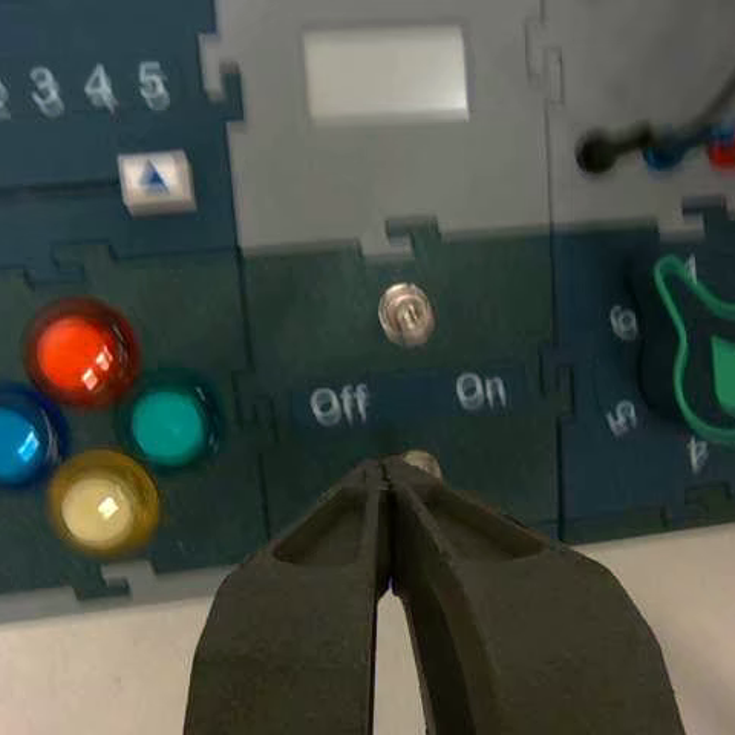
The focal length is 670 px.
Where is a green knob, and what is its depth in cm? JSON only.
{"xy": [732, 369], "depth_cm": 20.6}
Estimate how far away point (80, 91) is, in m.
0.189
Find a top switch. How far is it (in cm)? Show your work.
Location: (406, 313)
Edge pixels: (407, 282), (407, 346)
Size in pixels = 346 - 282 = 64 px
Physical size ≈ 2.0 cm
Depth = focal length * physical size / size in pixels = 670 * 2.0 / 64 = 20.9 cm
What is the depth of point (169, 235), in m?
0.198
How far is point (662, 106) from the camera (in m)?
0.213
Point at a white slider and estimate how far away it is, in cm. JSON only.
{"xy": [155, 179], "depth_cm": 18.2}
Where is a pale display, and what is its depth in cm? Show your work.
Location: (383, 72)
Edge pixels: (305, 77), (465, 72)
Size in pixels = sqrt((465 - 305)^2 + (77 - 72)^2) = 160 px
Physical size ≈ 4.9 cm
Depth = focal length * physical size / size in pixels = 670 * 4.9 / 160 = 20.5 cm
